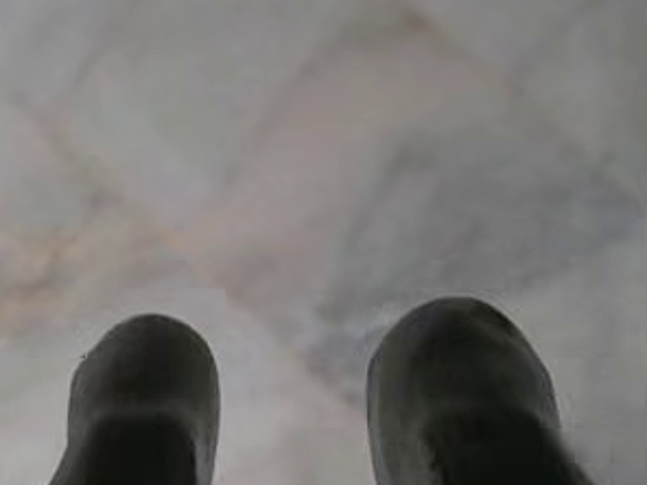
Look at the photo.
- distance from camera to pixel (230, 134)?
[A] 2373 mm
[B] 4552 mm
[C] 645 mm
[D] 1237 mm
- [C] 645 mm
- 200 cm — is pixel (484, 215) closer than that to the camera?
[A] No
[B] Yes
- [B] Yes
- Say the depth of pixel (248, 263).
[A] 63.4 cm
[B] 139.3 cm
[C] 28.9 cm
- [A] 63.4 cm
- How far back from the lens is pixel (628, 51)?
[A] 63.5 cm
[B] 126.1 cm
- [A] 63.5 cm
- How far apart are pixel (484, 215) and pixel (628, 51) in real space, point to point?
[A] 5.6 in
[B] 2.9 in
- [A] 5.6 in
